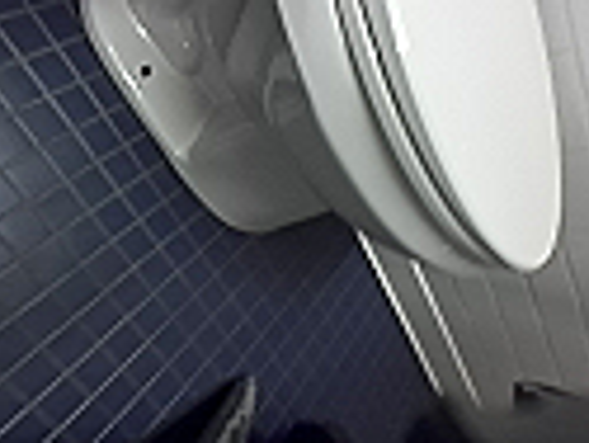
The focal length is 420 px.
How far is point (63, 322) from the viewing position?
0.554 m

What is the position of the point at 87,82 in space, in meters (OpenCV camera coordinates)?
(-0.295, -0.198, 0.609)

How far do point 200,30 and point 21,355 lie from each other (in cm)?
49.8

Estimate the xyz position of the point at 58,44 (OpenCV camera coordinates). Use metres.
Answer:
(-0.324, -0.243, 0.590)

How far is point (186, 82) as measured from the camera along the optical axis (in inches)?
27.40

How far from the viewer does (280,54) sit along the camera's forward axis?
17.07 inches

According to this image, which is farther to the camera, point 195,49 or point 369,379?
point 369,379

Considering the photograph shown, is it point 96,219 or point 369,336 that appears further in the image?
point 369,336

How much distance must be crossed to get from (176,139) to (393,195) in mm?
406

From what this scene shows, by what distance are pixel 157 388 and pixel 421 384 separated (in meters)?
0.758

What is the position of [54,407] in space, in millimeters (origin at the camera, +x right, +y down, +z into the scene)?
(-308, 239, 536)

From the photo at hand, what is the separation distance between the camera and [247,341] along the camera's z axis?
74.7 cm

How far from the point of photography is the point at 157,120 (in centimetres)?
65.8

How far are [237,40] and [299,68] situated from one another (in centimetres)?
14.8

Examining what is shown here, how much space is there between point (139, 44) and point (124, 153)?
16.9 centimetres

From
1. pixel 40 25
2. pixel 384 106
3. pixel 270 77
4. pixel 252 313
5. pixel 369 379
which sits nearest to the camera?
pixel 384 106

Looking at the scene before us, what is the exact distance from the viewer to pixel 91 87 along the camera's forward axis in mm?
613

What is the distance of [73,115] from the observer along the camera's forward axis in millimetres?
591

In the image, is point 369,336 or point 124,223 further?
point 369,336

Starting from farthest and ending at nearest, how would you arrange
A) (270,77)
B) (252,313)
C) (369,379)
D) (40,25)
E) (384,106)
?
(369,379) > (252,313) > (40,25) > (270,77) > (384,106)

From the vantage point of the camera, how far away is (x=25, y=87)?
0.557 meters

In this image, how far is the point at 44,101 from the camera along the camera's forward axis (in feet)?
1.868

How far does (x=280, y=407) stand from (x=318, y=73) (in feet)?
2.090
